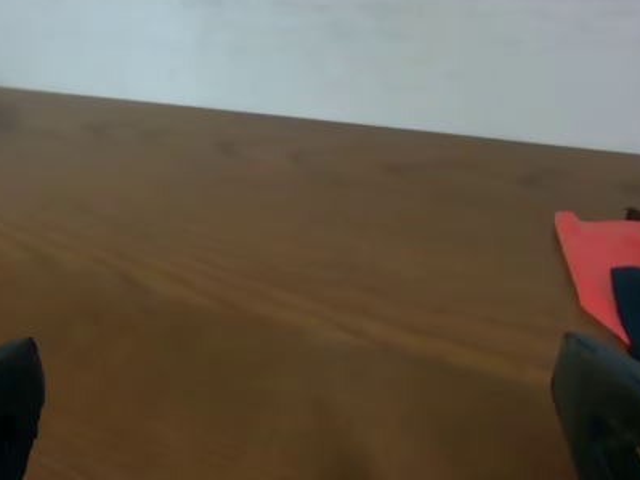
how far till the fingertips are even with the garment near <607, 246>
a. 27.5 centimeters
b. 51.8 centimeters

a

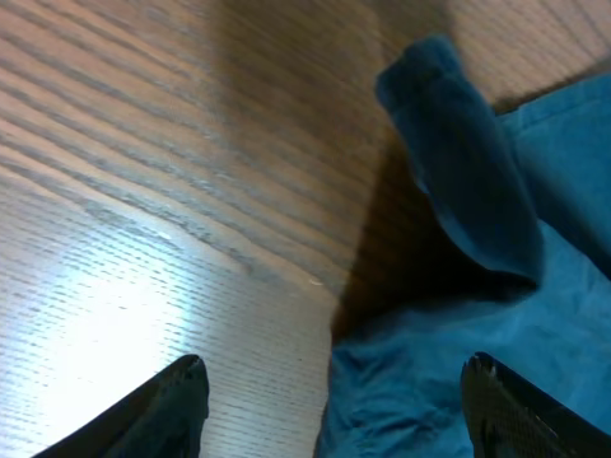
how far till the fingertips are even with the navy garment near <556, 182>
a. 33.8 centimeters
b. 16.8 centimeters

b

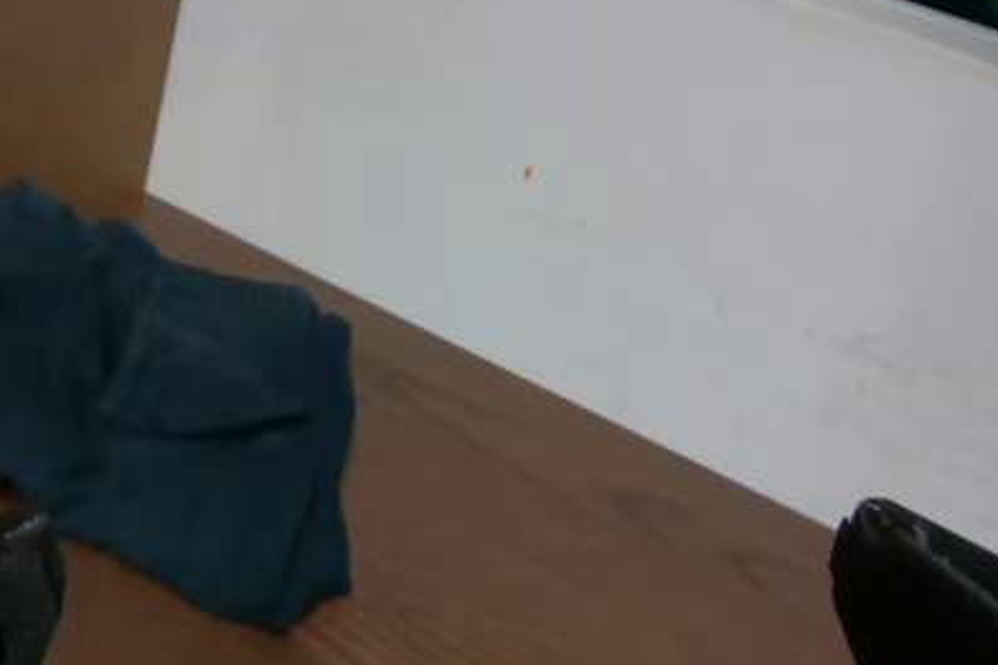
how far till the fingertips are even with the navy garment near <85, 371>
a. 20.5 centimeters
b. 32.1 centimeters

b

